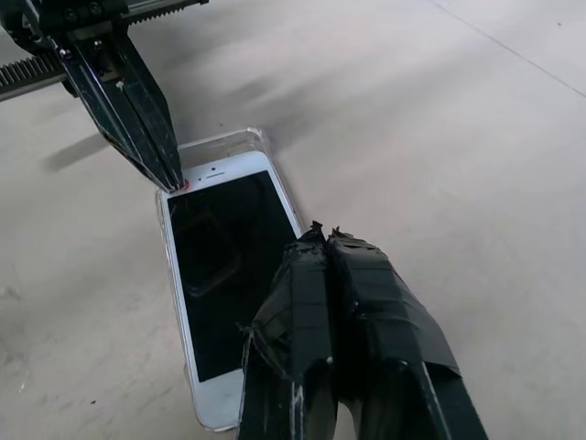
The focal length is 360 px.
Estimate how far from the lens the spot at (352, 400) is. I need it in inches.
2.6
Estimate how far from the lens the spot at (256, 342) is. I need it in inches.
2.5
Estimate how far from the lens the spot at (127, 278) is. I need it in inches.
6.1
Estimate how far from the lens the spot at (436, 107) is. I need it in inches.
7.9
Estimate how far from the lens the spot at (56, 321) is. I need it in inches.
5.7
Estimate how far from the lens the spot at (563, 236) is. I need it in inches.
6.1
